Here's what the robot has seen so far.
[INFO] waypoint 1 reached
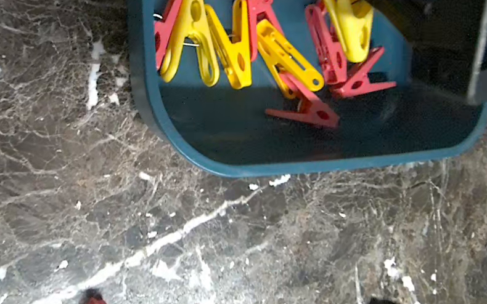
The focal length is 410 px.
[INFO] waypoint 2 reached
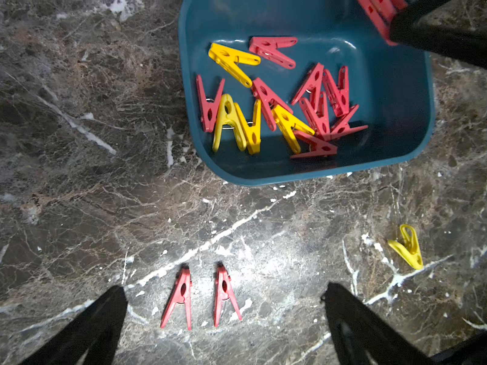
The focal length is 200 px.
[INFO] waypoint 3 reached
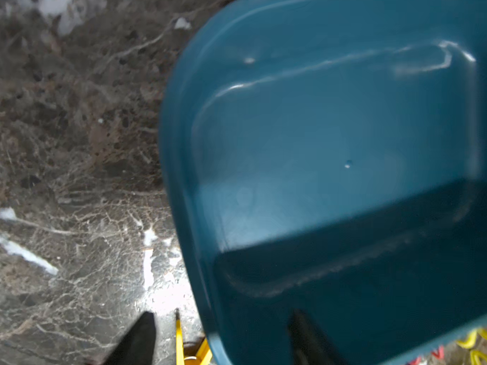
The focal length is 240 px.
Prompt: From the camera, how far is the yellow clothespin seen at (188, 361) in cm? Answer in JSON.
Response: {"value_cm": 15.9}

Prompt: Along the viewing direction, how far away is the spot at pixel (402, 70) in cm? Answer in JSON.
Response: {"value_cm": 17.8}

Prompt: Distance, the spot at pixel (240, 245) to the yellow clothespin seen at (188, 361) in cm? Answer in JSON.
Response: {"value_cm": 8.3}

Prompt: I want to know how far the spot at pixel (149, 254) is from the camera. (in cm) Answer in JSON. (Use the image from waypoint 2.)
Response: {"value_cm": 20.4}

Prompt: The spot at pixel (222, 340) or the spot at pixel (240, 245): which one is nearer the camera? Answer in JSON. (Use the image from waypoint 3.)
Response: {"value": "spot at pixel (222, 340)"}

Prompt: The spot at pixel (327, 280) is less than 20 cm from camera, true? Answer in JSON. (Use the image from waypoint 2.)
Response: {"value": false}

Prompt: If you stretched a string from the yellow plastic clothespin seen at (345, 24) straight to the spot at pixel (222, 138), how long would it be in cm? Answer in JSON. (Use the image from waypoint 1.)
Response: {"value_cm": 9.8}

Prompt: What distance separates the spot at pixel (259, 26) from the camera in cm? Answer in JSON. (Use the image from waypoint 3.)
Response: {"value_cm": 9.2}

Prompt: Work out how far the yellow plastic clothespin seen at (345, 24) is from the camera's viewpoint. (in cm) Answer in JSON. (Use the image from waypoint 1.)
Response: {"value_cm": 25.6}

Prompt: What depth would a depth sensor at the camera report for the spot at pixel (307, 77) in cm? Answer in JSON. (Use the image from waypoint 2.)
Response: {"value_cm": 24.7}

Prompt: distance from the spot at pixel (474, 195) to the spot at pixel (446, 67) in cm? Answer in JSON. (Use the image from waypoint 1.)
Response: {"value_cm": 27.2}

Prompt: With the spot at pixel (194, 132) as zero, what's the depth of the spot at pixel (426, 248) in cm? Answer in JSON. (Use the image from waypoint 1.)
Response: {"value_cm": 12.6}

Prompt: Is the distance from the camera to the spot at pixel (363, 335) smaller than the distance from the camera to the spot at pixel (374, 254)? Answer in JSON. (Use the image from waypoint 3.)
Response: {"value": true}

